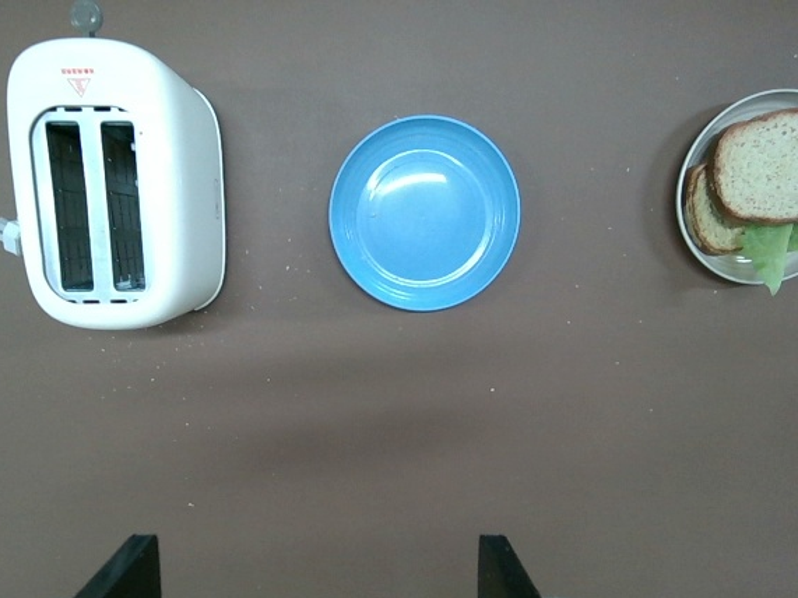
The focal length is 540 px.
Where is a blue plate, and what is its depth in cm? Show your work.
Position in the image: (424, 206)
Edge pixels: (424, 116), (424, 310)
Span in pixels = 310 - 116 = 194 px
Physical span ~ 19.8 cm
Depth = focal length * physical span / span in pixels = 540 * 19.8 / 194 = 55.1 cm
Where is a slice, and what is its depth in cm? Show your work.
Position in the image: (756, 154)
Edge pixels: (754, 119), (754, 221)
Span in pixels = 221 - 119 = 102 px
Physical span ~ 10.0 cm
Depth = focal length * physical span / span in pixels = 540 * 10.0 / 102 = 52.9 cm
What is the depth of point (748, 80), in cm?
56.5
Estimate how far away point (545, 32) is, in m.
0.549
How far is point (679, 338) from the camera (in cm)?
61.7
